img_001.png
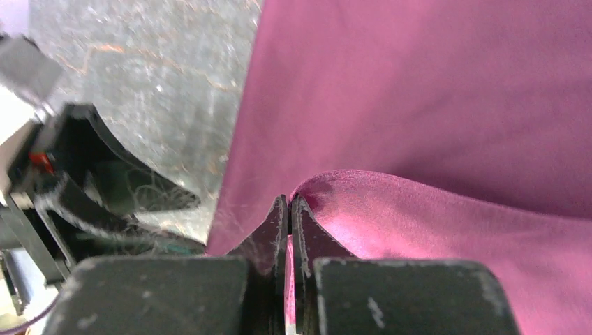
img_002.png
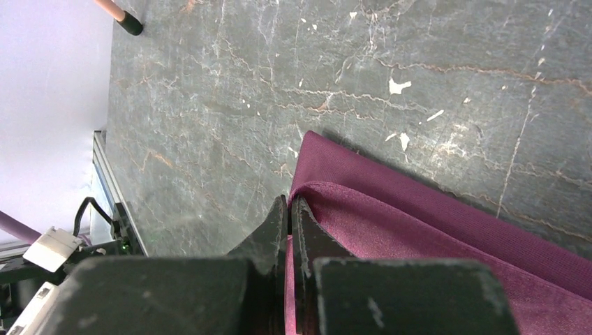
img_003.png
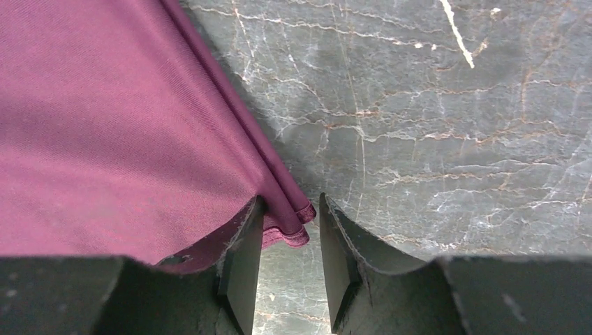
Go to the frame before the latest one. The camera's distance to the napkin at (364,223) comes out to 14.6cm.
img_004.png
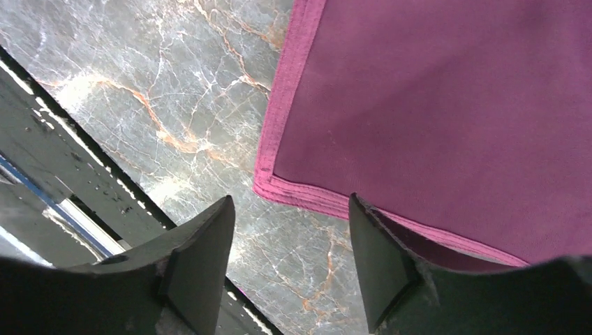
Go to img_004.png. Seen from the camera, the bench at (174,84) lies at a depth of 17.2cm.
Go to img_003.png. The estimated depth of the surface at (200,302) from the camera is 5.2cm.
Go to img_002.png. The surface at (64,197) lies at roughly 68.1cm from the camera.
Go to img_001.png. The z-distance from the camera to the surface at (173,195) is 26.2cm.
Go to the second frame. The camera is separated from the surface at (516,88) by 10.6cm.
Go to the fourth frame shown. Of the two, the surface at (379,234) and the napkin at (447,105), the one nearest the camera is the surface at (379,234).
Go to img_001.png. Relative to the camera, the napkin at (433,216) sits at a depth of 15.1cm.
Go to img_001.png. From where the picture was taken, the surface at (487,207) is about 14.3cm away.
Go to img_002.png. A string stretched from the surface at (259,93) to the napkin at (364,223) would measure 11.9cm.
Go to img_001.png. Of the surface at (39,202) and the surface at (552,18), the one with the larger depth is the surface at (39,202).
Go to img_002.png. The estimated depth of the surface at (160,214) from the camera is 38.2cm.
